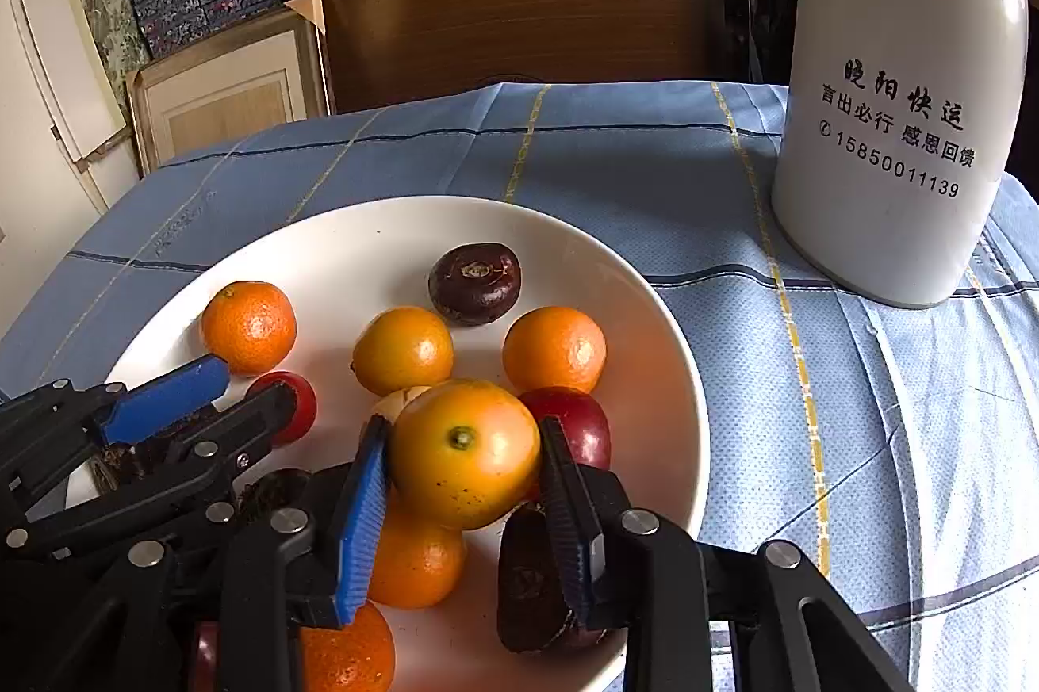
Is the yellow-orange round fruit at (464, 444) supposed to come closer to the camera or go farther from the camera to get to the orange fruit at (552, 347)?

Farther

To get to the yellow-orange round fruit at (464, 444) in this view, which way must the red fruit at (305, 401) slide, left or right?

Right

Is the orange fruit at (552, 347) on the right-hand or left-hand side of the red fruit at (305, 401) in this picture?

Right

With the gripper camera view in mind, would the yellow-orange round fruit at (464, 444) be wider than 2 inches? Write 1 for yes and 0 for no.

0

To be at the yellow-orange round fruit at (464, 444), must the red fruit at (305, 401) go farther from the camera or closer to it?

Closer

